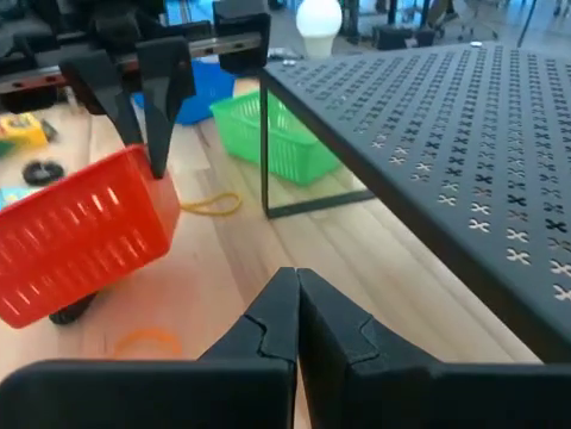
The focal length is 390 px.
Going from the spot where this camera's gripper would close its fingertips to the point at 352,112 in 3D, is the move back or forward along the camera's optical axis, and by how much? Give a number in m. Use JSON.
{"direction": "forward", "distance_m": 0.096}

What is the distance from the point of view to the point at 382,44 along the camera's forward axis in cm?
399.7

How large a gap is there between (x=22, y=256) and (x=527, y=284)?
0.664 feet

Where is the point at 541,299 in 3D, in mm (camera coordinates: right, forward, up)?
(66, 103, -22)

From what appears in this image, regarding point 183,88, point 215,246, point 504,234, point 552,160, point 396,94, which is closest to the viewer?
point 504,234

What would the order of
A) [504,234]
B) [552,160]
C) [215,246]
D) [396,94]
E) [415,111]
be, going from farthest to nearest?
[215,246]
[396,94]
[415,111]
[552,160]
[504,234]

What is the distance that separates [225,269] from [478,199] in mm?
209

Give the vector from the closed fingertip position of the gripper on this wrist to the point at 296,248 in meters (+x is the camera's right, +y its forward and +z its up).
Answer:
(0.005, 0.218, -0.010)

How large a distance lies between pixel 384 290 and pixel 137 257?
182 millimetres

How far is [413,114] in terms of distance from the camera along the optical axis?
0.20 metres

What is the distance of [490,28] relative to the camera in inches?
170.15

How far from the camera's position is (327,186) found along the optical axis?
0.41m

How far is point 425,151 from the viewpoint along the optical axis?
17.0cm

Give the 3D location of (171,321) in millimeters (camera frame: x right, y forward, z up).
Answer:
(-79, 264, -74)

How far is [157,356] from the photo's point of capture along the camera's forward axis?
0.789ft

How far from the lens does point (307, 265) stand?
31.1cm

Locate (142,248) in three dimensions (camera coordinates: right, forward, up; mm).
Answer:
(-73, 191, -17)

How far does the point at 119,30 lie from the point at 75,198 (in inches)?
4.57

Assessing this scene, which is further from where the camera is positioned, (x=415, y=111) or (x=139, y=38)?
(x=139, y=38)

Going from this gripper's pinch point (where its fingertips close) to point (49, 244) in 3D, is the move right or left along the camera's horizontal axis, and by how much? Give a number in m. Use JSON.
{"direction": "left", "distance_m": 0.117}

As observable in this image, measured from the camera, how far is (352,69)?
0.27 m

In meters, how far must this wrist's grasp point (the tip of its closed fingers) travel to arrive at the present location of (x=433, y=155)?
0.09

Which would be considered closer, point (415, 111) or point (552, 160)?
point (552, 160)

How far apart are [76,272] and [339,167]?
12.49 inches

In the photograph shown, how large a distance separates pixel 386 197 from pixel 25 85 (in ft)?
0.75

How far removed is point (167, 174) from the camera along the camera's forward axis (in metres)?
0.24

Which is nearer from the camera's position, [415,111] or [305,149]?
[415,111]
